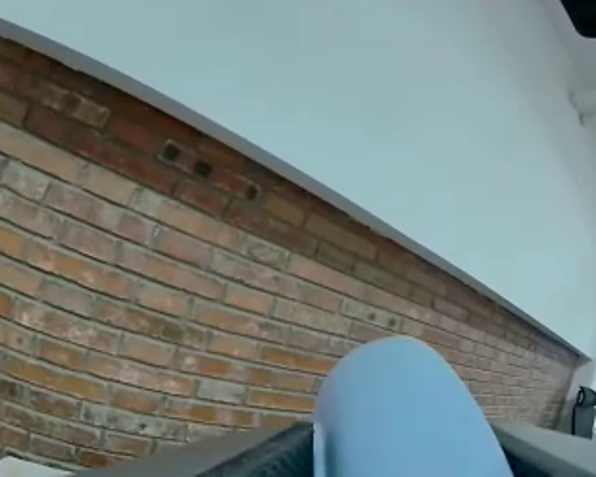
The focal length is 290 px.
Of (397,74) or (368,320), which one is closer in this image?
(397,74)

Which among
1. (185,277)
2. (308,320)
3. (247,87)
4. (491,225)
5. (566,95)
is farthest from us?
(566,95)

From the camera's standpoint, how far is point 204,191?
2.302 feet

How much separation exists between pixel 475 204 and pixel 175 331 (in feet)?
3.195

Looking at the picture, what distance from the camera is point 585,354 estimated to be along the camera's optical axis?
61.06 inches

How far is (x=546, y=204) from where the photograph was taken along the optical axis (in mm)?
1102

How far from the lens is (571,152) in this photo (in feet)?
4.120

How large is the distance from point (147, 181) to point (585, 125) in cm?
253.0

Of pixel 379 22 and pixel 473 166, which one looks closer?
pixel 379 22

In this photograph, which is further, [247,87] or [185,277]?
[185,277]

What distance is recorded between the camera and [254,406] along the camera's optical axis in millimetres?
718

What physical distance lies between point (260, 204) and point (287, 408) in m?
0.555

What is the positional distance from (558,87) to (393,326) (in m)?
1.736

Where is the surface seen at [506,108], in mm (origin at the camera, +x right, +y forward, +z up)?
(811, 961, 580)

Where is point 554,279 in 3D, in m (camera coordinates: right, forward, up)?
(1.372, 1.156, -0.189)

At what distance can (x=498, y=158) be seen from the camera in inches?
36.58

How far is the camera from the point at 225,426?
0.693m

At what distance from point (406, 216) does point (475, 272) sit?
0.385m

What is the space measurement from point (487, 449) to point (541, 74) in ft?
6.087

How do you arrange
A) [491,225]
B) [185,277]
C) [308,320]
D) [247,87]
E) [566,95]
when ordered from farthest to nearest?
[566,95] > [491,225] > [308,320] > [185,277] > [247,87]

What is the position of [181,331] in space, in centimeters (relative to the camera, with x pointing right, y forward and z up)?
(-27.9, 67.4, -20.8)

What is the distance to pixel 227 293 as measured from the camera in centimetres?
71.3

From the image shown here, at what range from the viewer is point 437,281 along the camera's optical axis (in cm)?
99.3
